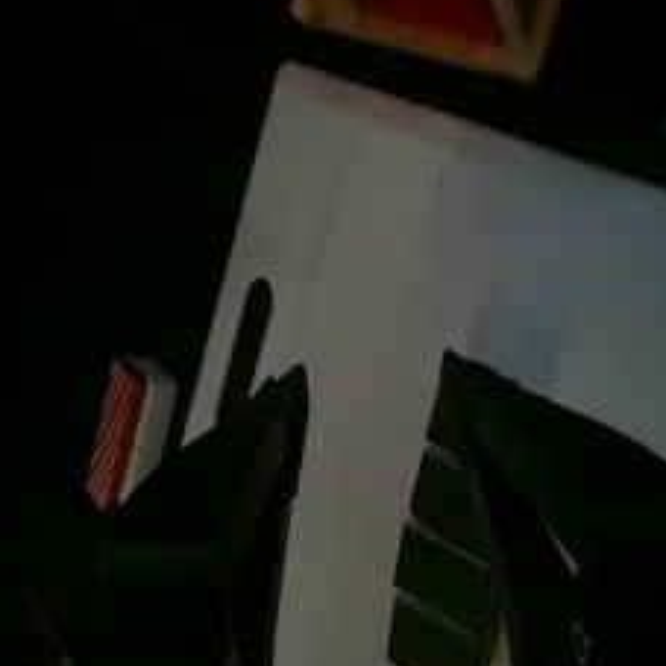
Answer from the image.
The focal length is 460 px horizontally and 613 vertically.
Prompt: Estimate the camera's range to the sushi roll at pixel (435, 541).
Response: 16.4 cm

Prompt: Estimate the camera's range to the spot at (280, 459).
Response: 11.3 cm

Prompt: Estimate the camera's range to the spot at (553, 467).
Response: 8.0 cm

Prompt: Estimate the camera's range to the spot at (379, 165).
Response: 22.0 cm

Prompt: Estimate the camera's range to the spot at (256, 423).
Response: 10.6 cm

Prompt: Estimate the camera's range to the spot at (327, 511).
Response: 22.7 cm

